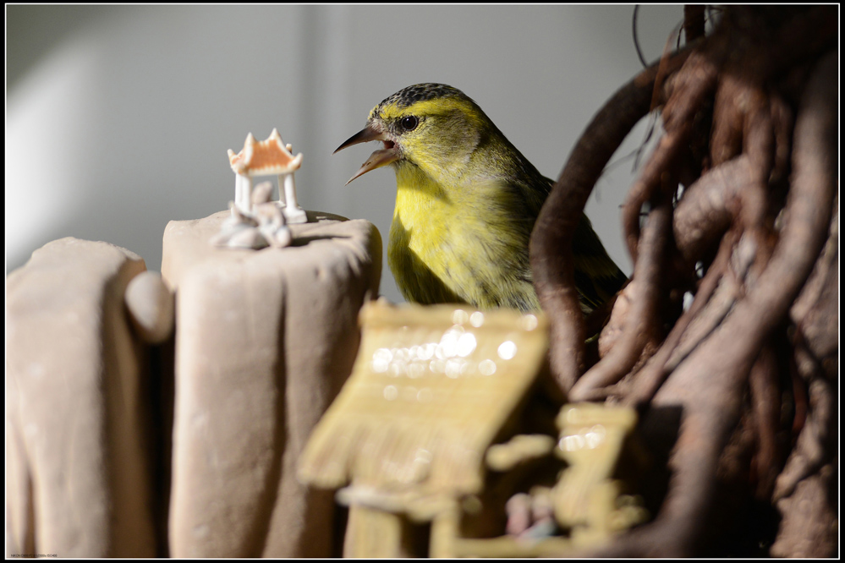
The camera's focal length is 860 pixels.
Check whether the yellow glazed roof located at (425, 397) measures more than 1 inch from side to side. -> Yes.
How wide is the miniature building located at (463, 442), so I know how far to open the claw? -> About 2.7 inches.
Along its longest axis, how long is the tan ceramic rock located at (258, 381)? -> About 3.5 inches.
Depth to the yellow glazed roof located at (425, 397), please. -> About 7.4 inches.
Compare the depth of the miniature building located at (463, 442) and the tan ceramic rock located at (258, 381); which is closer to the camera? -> The miniature building.
